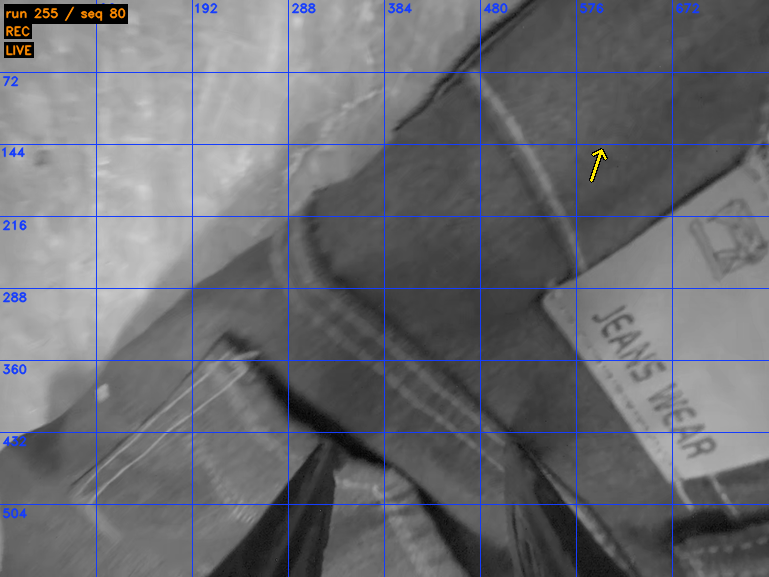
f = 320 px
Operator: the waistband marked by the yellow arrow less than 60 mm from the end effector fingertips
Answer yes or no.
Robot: No
